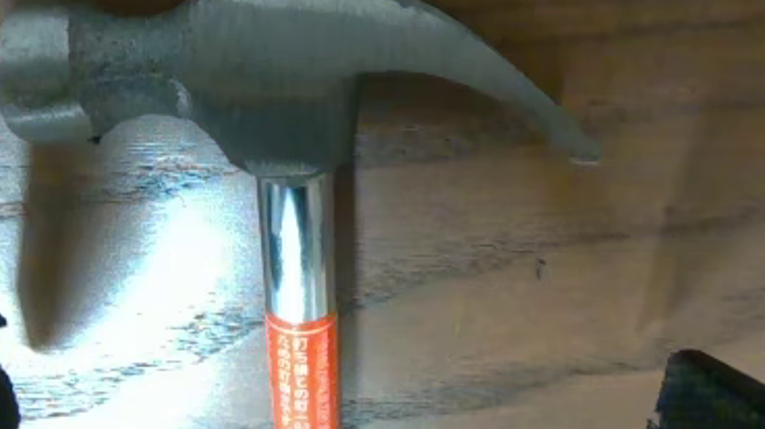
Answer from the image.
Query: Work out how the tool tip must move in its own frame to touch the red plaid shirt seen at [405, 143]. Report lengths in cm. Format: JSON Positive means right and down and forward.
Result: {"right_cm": null, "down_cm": null, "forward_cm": null}
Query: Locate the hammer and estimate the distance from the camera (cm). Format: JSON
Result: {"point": [276, 71], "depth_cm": 7}
